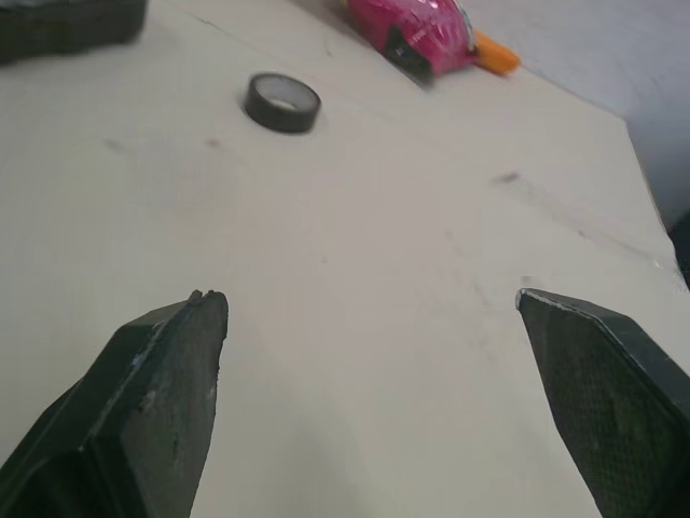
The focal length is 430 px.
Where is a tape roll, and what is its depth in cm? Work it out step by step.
Position in the image: (284, 100)
Edges: (246, 92), (317, 115)
Size in pixels = √((317 − 246)² + (115 − 92)²) = 75 px
Physical size ≈ 4.9 cm
Distance from the camera = focal length × physical size / size in pixels = 430 × 4.9 / 75 = 28.1 cm
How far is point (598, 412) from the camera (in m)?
0.070
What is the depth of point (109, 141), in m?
0.219
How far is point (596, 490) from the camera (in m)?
0.071
